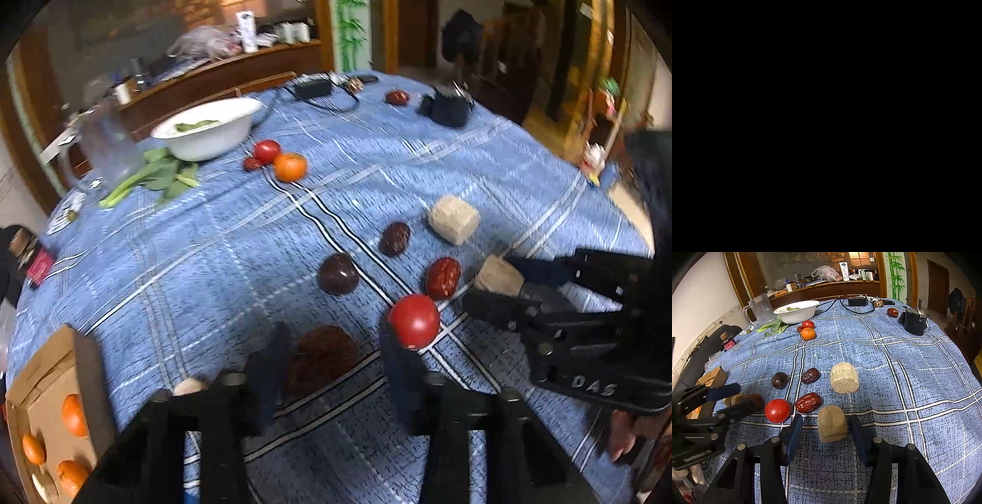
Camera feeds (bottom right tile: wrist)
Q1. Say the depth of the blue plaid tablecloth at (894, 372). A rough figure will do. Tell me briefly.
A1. The camera sees the blue plaid tablecloth at (894, 372) at a depth of 15 centimetres.

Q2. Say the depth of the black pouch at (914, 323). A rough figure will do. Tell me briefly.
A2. The camera sees the black pouch at (914, 323) at a depth of 18 centimetres.

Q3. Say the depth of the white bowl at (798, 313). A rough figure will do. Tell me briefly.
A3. The camera sees the white bowl at (798, 313) at a depth of 29 centimetres.

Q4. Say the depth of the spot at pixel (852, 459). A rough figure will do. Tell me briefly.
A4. The camera sees the spot at pixel (852, 459) at a depth of 10 centimetres.

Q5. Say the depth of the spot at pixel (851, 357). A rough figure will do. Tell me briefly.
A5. The camera sees the spot at pixel (851, 357) at a depth of 19 centimetres.

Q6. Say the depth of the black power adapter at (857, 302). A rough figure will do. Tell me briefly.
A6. The camera sees the black power adapter at (857, 302) at a depth of 35 centimetres.

